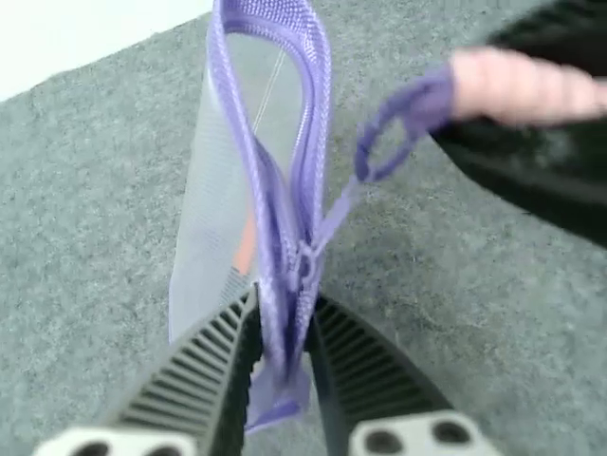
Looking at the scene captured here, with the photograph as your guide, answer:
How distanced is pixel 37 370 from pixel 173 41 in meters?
0.225

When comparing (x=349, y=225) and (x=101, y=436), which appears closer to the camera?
(x=101, y=436)

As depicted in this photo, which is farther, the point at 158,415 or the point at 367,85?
the point at 367,85

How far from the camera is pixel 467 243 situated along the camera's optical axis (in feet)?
0.846

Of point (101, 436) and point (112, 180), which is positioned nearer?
point (101, 436)

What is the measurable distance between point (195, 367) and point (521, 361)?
21.4cm

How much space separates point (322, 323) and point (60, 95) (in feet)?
0.903

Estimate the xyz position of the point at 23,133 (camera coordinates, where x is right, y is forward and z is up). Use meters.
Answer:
(-0.182, 0.292, 0.061)

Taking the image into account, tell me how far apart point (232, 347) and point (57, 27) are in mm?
298

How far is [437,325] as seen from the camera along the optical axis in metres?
0.248

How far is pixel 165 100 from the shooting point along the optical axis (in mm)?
289

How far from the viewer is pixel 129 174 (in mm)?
275

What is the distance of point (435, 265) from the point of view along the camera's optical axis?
25.6cm

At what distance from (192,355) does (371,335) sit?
0.140 feet

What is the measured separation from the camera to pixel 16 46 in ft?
0.979

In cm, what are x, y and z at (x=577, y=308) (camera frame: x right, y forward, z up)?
(16.1, 24.6, -4.8)

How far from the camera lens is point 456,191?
0.266m

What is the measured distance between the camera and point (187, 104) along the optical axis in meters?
0.287

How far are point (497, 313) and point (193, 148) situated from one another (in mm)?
204

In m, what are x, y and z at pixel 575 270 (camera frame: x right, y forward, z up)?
(0.163, 0.250, -0.027)

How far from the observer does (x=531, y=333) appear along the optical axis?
24.4 cm
